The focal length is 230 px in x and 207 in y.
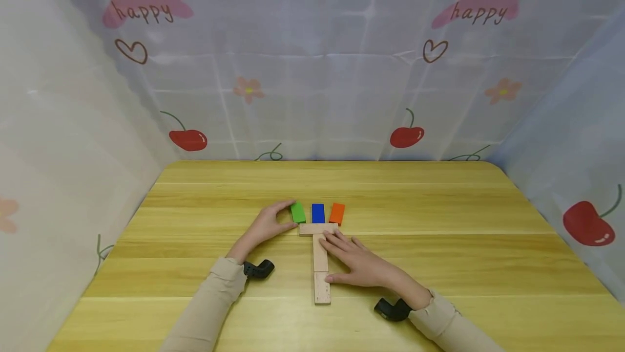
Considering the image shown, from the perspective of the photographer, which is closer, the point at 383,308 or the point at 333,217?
the point at 383,308

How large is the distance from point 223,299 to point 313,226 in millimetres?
232

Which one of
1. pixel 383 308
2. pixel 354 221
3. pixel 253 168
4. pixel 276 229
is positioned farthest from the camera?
pixel 253 168

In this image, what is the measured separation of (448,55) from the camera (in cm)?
49.8

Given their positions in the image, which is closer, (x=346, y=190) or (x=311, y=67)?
(x=311, y=67)

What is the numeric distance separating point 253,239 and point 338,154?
1.233 ft

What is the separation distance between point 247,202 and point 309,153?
0.242m

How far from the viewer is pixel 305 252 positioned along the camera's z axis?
1.624 feet

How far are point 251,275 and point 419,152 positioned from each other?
1.933 ft

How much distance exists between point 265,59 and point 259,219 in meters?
0.374

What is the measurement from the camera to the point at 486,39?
48.1 centimetres

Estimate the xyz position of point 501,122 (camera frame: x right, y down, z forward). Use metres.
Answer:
(0.511, -0.158, 0.623)

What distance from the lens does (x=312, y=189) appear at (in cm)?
62.4

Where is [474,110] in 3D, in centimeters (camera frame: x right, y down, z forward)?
(42.4, -18.6, 60.1)

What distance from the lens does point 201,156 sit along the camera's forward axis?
0.695 metres

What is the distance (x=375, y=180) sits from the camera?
2.133 feet

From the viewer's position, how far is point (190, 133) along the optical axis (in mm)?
637

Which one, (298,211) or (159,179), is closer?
(298,211)

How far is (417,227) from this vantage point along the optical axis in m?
0.541

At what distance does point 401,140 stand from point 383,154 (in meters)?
0.066

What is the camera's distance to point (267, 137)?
2.142 ft

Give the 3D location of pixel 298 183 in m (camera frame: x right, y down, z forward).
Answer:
(-0.032, 0.023, 0.644)

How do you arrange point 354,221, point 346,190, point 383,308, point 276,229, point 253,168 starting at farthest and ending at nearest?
1. point 253,168
2. point 346,190
3. point 354,221
4. point 276,229
5. point 383,308
